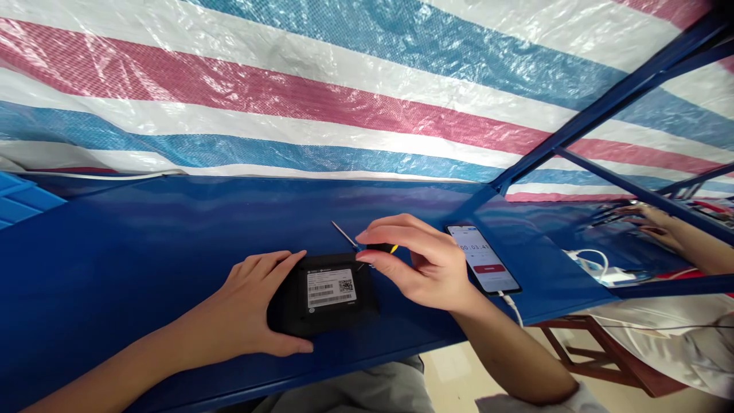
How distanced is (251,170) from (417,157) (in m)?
0.38

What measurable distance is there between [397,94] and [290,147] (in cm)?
23.5

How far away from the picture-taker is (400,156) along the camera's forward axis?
1.455 feet

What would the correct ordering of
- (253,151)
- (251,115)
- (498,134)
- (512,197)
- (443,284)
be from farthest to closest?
1. (512,197)
2. (498,134)
3. (253,151)
4. (251,115)
5. (443,284)

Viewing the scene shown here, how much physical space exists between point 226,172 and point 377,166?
1.073 feet

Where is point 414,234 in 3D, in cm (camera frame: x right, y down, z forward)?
(3.3, 2.4, 12.2)

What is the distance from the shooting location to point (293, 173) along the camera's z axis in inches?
15.81

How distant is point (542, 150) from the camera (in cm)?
43.2

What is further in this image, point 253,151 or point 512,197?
point 512,197

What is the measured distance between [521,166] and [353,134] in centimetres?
45.1

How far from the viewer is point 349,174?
44.7 cm

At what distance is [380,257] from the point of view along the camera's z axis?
0.14 meters

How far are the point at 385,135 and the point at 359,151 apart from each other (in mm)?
71

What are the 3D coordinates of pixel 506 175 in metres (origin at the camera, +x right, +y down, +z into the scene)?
(0.400, -0.122, 0.513)

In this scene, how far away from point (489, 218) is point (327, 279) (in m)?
0.63

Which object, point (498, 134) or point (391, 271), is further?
point (498, 134)

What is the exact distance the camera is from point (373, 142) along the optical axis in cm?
39.8

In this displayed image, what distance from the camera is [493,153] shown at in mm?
455

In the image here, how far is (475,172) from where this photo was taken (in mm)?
515

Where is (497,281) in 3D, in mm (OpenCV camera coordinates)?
(211, 156, 289)

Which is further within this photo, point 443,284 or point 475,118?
point 475,118

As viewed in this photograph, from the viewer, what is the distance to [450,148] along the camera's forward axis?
444mm

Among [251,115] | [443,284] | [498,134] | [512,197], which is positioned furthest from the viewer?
[512,197]
